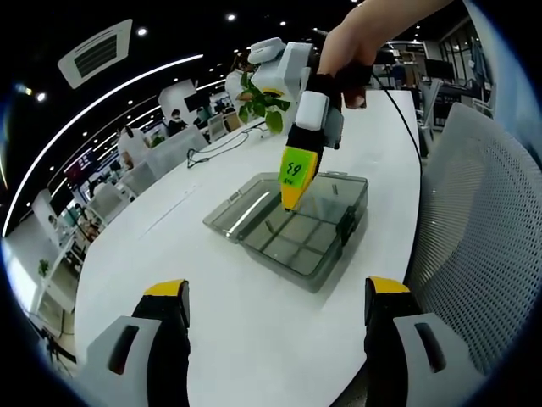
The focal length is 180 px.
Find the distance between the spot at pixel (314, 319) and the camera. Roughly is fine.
6 inches
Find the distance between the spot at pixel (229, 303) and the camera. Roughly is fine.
8 inches
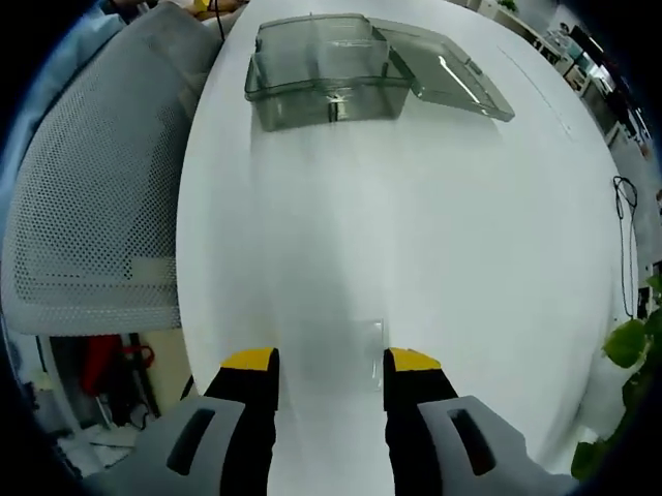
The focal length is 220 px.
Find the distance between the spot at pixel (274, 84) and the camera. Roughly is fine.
6 inches
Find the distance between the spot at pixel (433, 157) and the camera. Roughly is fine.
6 inches
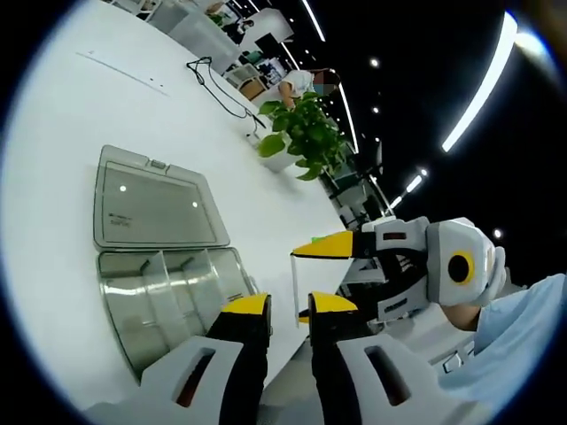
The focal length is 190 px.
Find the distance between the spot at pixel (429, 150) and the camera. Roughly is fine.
120 inches
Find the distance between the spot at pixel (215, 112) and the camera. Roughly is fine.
19 inches
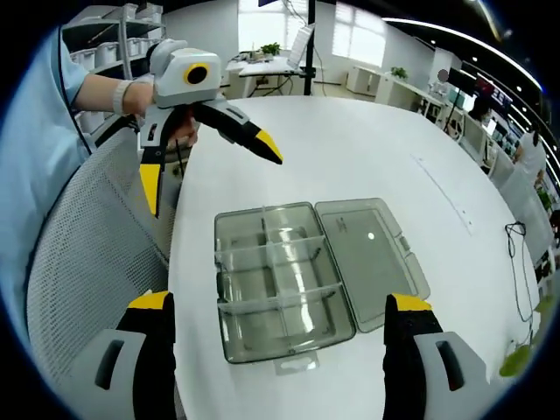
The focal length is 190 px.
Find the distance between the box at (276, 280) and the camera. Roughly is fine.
8 inches
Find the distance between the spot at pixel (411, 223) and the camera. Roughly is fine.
10 inches
